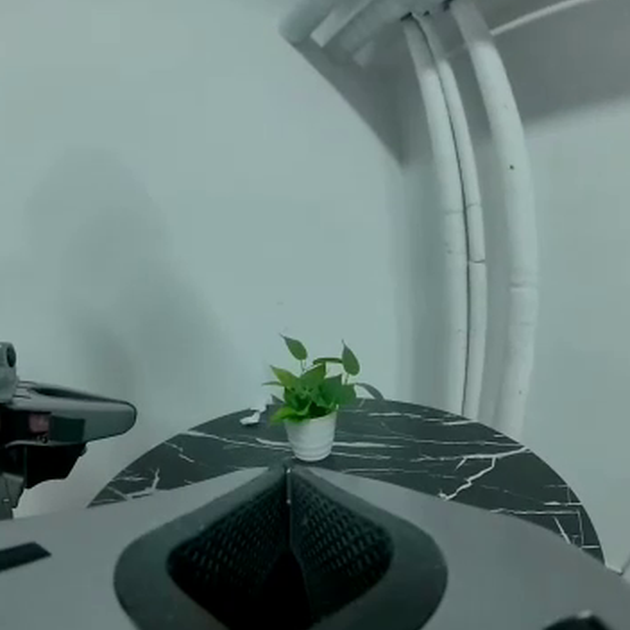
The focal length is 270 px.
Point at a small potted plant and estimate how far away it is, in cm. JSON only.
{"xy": [314, 396], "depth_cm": 46.6}
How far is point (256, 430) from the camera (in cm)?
62.8
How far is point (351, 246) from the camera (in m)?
0.883
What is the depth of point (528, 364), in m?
0.573
